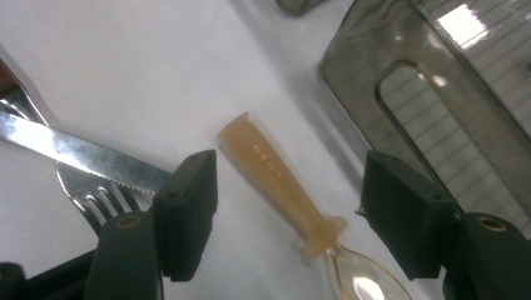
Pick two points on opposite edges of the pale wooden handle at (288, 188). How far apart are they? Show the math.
Actual size ≈ 8.1 cm
Opposite edges: (236, 119), (331, 245)
Size in pixels = √((331 - 236)² + (245 - 119)²) = 158 px
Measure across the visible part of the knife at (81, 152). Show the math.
Actual size ≈ 1.4 cm
Opposite edges: (76, 168), (86, 141)
Size in pixels = √((86 - 76)² + (168 - 141)²) = 29 px
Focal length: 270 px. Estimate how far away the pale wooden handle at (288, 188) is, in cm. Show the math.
Depth = focal length · actual size / size in pixels = 270 · 8.1 / 158 = 13.8 cm
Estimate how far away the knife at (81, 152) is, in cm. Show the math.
Depth = focal length · actual size / size in pixels = 270 · 1.4 / 29 = 13.0 cm
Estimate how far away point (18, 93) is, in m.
0.134
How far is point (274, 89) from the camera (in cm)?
15.9
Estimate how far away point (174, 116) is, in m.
0.149
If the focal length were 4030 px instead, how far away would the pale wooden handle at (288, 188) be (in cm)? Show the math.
Depth = focal length · actual size / size in pixels = 4030 · 8.1 / 158 = 206.6 cm
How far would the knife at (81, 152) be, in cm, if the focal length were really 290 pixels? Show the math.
Depth = focal length · actual size / size in pixels = 290 · 1.4 / 29 = 14.0 cm
